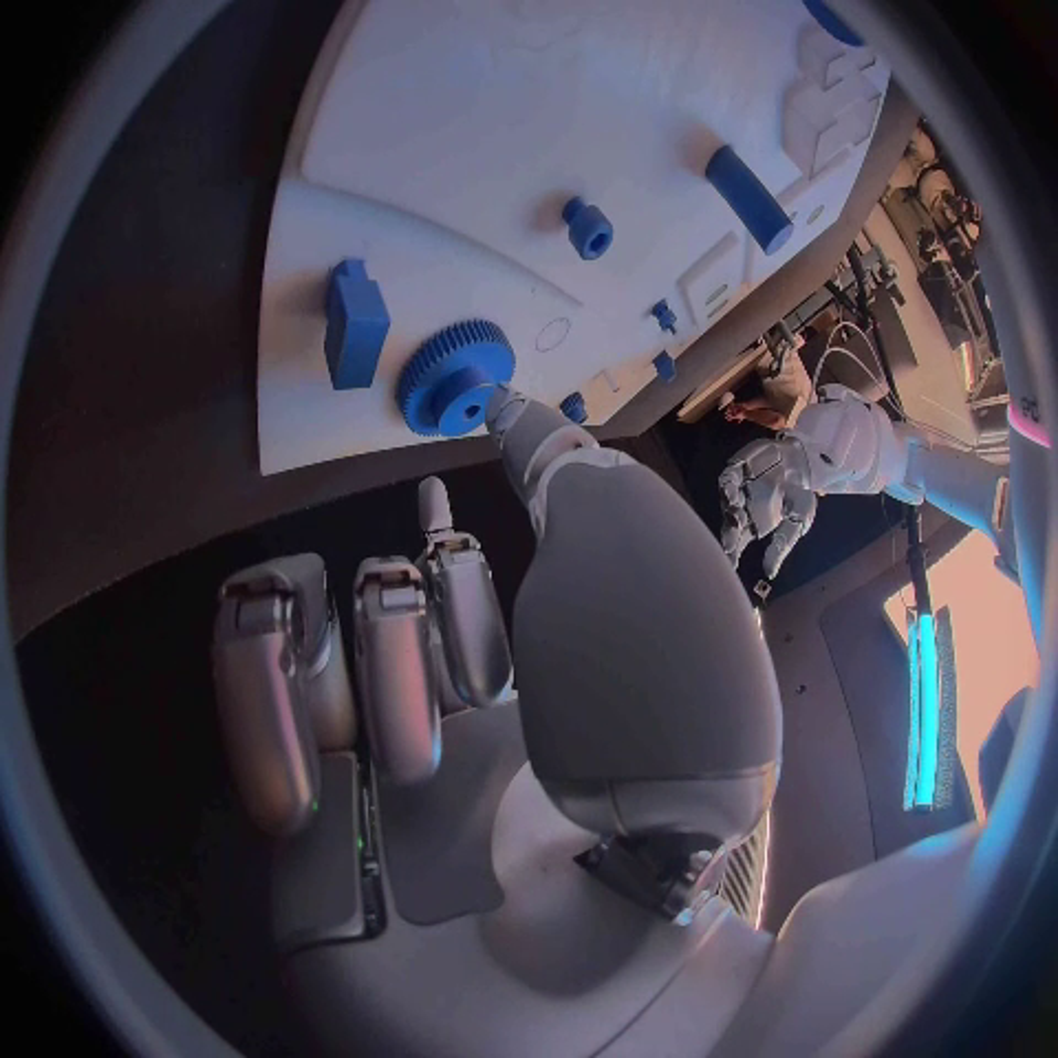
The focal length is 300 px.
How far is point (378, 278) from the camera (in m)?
0.08
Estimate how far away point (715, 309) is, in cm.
22.1
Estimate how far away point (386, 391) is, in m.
0.13
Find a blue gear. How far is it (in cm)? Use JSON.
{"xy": [446, 386], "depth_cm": 12.6}
